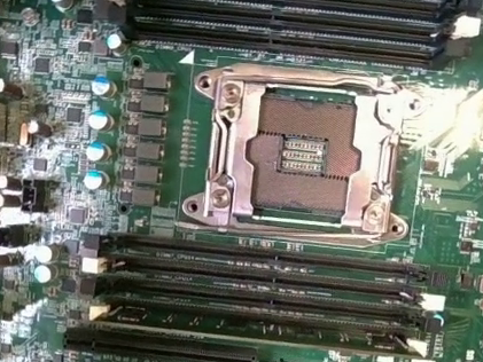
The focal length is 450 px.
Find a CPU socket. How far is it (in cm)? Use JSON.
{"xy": [305, 142], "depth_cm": 20.3}
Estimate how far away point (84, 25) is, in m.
0.202
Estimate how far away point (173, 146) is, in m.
0.206
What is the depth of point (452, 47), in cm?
18.4
